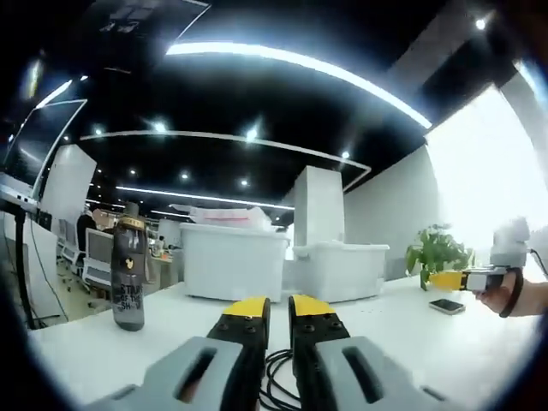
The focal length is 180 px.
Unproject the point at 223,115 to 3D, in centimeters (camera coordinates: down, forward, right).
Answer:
(-142.0, 238.1, -86.8)

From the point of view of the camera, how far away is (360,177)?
148.13 inches

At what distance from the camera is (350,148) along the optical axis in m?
2.90

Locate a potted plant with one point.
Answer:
(437, 248)

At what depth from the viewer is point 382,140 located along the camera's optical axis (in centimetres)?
256.3

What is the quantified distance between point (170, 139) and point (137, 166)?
5.537 feet

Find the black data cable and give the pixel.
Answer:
(271, 380)

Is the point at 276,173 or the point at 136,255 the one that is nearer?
the point at 136,255

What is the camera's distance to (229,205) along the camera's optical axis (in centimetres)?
506.3

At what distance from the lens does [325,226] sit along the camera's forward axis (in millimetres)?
2969

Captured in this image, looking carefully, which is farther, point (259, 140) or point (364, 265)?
point (259, 140)

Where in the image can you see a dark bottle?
(129, 272)

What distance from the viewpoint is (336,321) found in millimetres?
71

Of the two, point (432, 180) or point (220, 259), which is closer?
point (220, 259)

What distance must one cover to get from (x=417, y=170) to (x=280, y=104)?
2405 millimetres

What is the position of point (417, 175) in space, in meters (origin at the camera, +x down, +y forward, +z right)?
(-0.555, 2.302, 2.245)

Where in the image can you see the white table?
[104,342]

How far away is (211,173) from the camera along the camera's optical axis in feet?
12.77

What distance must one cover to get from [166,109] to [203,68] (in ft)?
3.28

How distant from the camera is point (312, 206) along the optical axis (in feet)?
9.87

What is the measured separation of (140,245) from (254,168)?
3566mm
